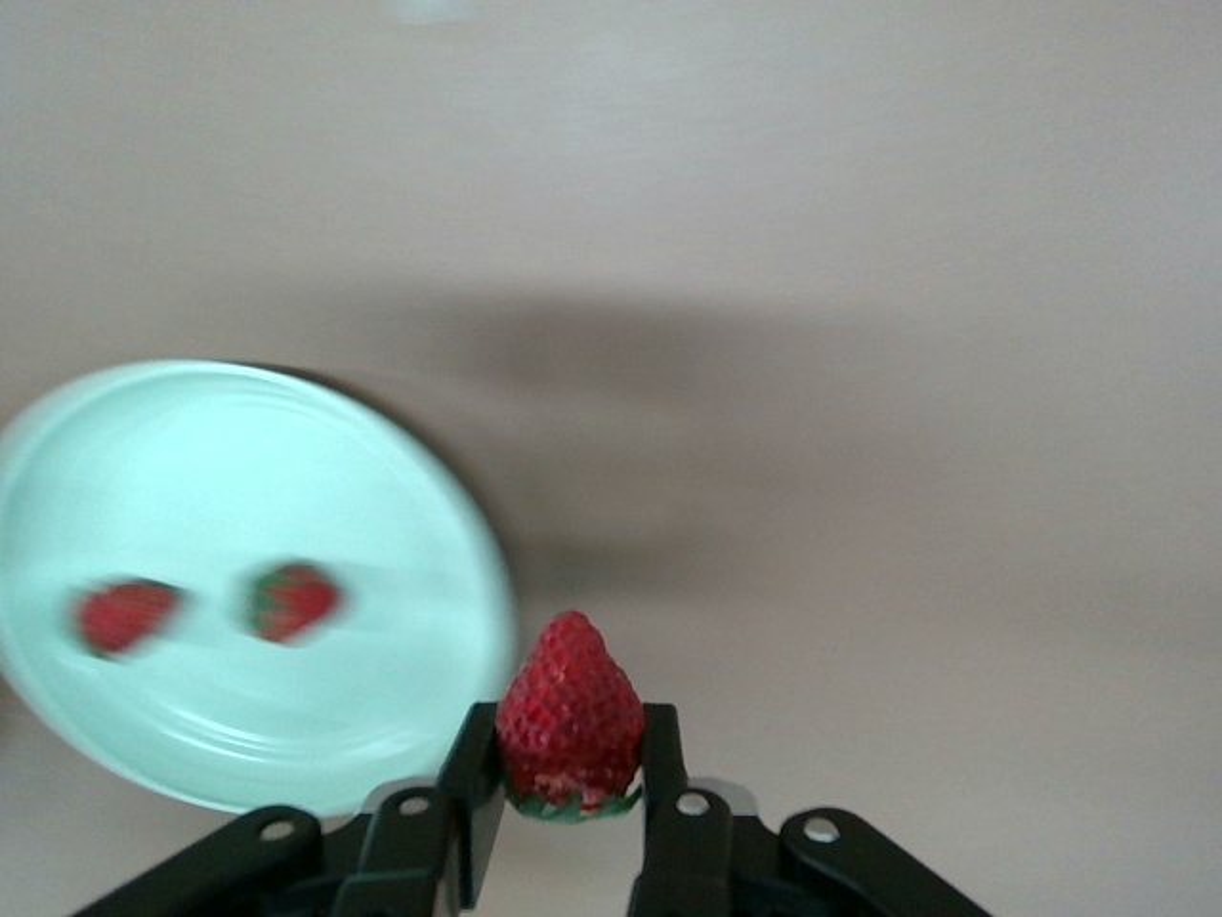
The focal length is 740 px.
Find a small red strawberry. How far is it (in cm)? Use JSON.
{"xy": [568, 713], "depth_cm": 14.3}
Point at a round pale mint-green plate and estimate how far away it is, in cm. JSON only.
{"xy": [382, 499], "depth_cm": 28.8}
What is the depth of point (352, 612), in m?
0.306
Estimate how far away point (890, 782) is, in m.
0.340
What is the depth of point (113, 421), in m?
0.269
